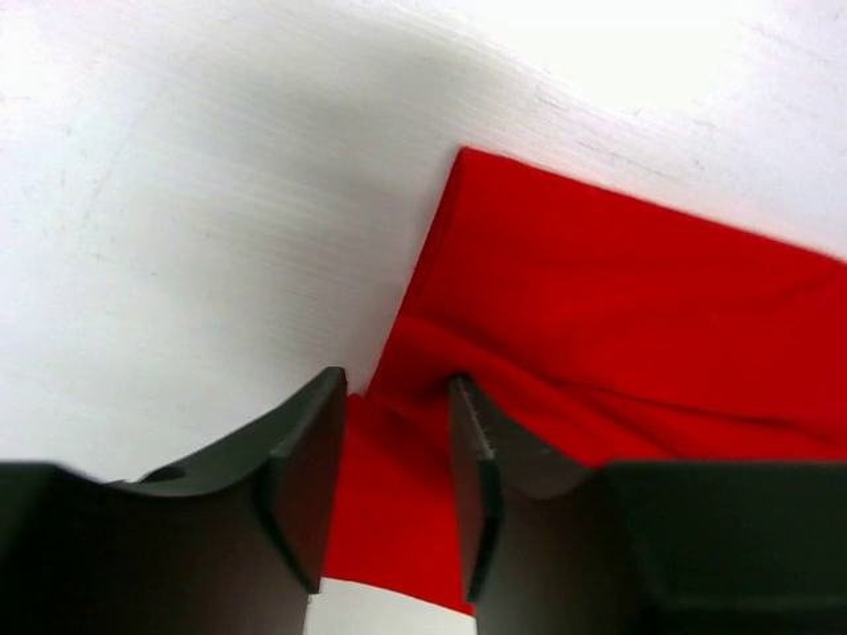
L/R of the red cloth at pixel <637, 330> w.r.t. gripper:
Right.
the red cloth at pixel <637, 330> forward offset from the fingertips along the gripper's axis:
0.026 m.
